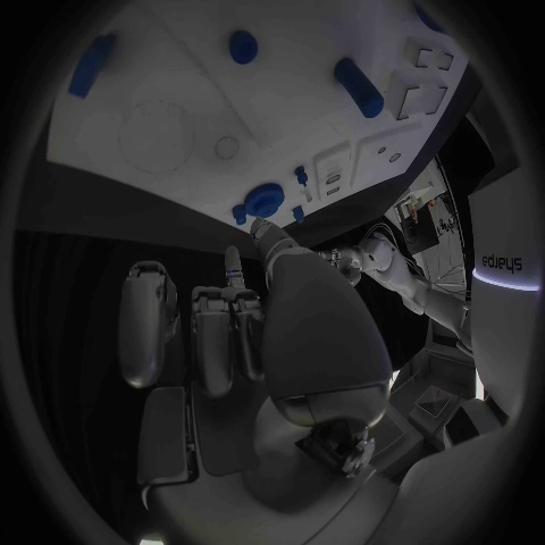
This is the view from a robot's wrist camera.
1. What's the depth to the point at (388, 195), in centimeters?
35.4 cm.
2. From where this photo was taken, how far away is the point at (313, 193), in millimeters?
246 mm.
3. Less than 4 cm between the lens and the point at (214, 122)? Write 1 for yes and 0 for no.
0
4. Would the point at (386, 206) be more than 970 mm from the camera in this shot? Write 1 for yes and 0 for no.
0
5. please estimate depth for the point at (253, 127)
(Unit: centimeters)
10.2 cm.
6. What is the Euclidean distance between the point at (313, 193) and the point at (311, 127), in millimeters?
129 mm.
